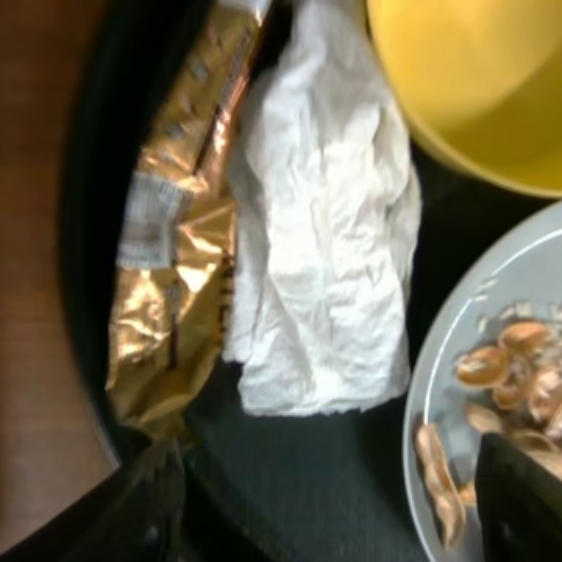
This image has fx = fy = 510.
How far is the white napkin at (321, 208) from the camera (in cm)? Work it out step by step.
Actual size ≈ 6.3 cm
Edges: (237, 206), (421, 211)
Apparent size = √((421 − 237)² + (211 − 206)²) = 184 px
Distance from the camera = focal length × actual size ÷ apparent size = 510 × 6.3 ÷ 184 = 17.5 cm
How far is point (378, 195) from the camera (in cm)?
16.4
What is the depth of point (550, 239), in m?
0.194
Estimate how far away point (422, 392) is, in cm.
18.5
